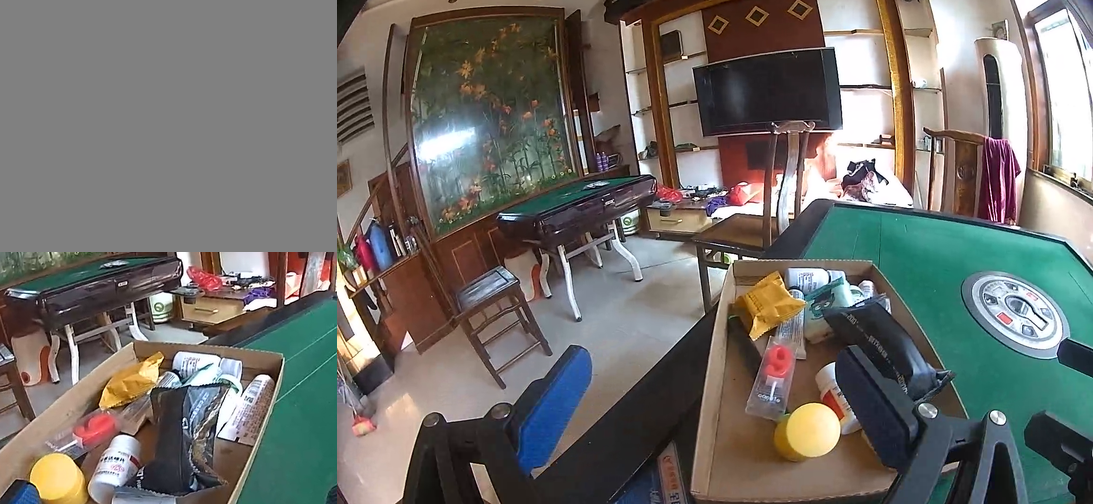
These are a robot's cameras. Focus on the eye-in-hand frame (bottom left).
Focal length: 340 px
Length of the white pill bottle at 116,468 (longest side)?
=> 5.6 centimetres
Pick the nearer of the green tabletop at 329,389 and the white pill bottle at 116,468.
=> The white pill bottle
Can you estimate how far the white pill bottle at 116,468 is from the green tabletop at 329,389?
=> 24.9 centimetres
